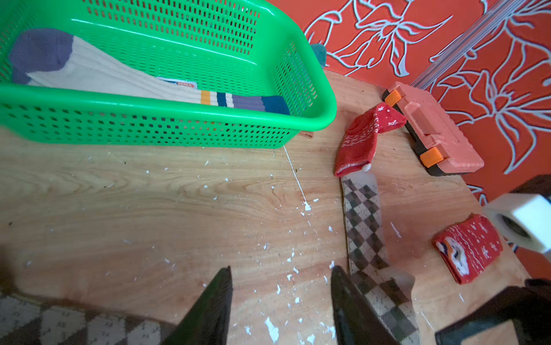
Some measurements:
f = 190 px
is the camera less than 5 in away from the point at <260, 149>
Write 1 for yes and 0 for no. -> 0
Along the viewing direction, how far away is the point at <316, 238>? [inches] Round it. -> Approximately 10 in.
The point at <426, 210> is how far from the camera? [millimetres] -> Close to 385 mm.
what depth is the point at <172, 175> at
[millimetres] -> About 222 mm.
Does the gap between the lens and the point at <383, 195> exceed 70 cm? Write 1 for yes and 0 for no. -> 0
